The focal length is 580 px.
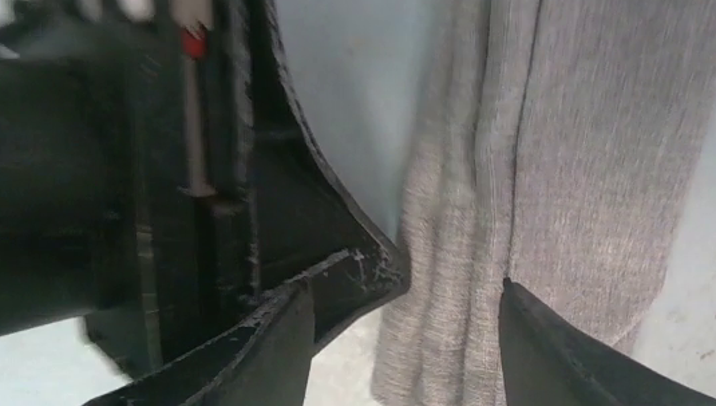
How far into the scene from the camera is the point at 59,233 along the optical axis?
0.361 feet

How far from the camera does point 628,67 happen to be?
177 mm

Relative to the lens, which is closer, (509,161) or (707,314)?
(509,161)

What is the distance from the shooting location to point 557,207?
183 millimetres

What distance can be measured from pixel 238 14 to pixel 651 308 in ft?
0.589

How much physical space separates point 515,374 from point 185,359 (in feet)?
0.226

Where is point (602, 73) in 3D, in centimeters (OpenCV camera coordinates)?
(7.7, -4.1, 17.7)

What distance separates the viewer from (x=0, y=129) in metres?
0.105

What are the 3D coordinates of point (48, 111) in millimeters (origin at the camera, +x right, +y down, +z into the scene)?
(-56, -16, 110)

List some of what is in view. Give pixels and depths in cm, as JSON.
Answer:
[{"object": "napkin", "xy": [586, 109], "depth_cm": 17.8}]

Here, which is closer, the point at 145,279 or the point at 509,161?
the point at 145,279

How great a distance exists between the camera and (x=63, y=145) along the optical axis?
11.0 centimetres

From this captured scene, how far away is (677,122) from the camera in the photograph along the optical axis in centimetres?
17.9

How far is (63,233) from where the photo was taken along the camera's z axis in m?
0.110

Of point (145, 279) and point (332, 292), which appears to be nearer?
point (145, 279)

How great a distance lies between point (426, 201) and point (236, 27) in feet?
0.350

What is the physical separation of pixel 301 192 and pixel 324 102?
61mm

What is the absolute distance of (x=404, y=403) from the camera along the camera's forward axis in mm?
222
